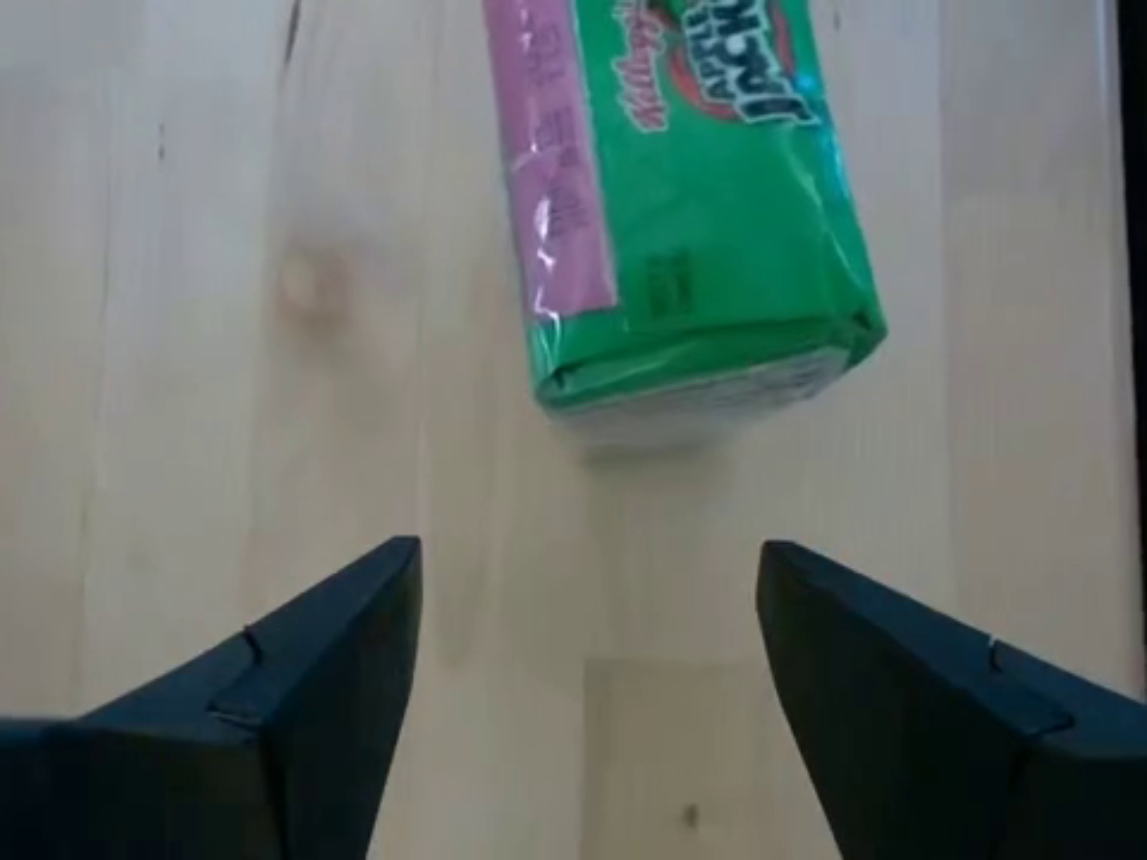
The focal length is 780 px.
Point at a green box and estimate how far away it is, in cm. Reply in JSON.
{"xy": [687, 177], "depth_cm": 8.6}
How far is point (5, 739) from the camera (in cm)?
3.5
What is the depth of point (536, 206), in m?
0.09
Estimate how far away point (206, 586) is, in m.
0.21
